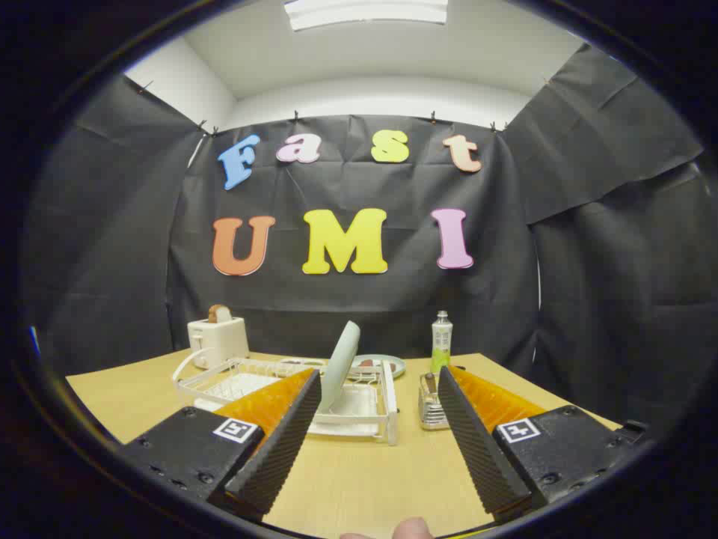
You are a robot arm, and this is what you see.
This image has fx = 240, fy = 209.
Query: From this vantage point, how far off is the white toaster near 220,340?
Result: 59.9 cm
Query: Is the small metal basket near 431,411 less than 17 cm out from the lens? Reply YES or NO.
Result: NO
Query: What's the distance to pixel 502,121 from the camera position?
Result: 107.2 cm
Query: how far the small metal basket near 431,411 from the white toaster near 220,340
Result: 60.2 cm
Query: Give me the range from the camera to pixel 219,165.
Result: 103.4 cm
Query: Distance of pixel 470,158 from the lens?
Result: 100.6 cm
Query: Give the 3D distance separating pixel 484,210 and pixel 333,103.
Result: 115.1 cm
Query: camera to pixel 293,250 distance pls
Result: 98.2 cm
